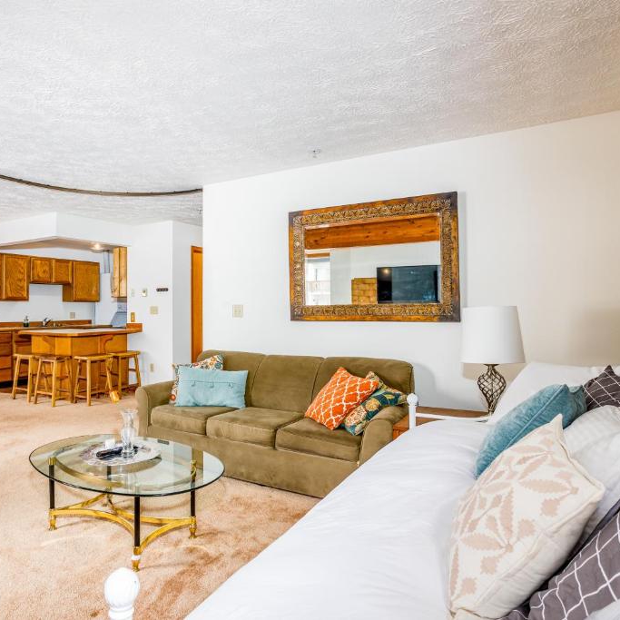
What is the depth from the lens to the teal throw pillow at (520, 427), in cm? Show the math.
Edge pixels: (478, 453), (584, 393)
Actual size across the line of sight ≈ 38.9 cm
Size in the image = sqrt((584 - 478)^2 + (453 - 393)^2) = 122 px
Focal length ≈ 480 px
Depth = focal length * actual size / size in the image = 480 * 38.9 / 122 = 153.0 cm
